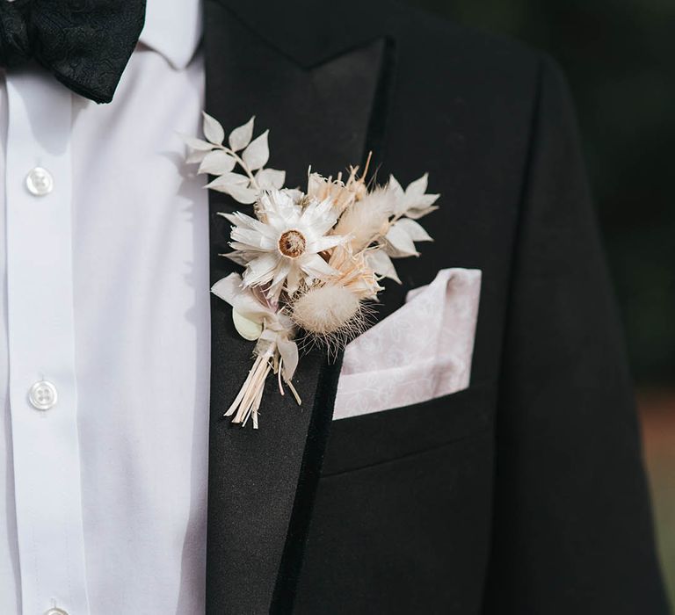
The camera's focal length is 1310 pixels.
The real-world width of the white daisy-like flower is close to 42 millimetres.
The white daisy-like flower sits 501 millimetres from the camera.
The span of the boutonniere at x=302, y=253 from edge to edge is 105 millimetres.
Measured point to point, the white daisy-like flower at x=283, y=242 and the boutonniere at x=302, y=253 are 8 millimetres apart.
